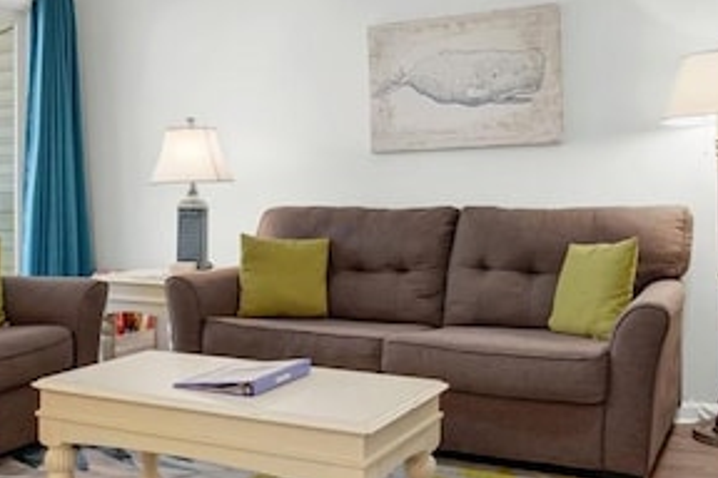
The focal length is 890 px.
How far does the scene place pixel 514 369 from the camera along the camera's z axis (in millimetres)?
3104

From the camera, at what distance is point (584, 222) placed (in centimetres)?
371

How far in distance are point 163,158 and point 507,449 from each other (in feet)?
7.49

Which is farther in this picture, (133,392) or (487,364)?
(487,364)

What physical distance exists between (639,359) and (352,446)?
1201mm

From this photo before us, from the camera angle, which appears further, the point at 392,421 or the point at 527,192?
the point at 527,192

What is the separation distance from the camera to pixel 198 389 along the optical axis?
2.51 metres

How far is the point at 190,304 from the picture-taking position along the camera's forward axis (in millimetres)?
3759

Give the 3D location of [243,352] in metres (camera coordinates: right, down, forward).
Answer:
(-0.47, 0.46, 3.65)

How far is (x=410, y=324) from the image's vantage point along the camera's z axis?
3812 mm

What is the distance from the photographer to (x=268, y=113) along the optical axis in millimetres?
4774

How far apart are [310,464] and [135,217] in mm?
3255

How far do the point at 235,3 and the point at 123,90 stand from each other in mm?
911

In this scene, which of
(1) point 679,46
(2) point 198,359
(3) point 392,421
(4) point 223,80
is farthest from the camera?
(4) point 223,80

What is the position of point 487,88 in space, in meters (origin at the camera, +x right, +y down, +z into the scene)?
(0.61, -0.72, 4.18)

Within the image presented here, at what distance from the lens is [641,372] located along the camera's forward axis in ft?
9.64

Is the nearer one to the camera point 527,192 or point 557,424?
point 557,424

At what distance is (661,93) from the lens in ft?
12.7

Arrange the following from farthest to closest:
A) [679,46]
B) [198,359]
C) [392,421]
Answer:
[679,46] → [198,359] → [392,421]

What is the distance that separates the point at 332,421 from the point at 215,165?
8.13 ft

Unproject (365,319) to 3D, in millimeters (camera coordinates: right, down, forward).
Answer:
(26, 347, 3902)

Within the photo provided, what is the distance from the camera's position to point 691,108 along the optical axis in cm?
337

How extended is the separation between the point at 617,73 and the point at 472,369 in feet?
5.27
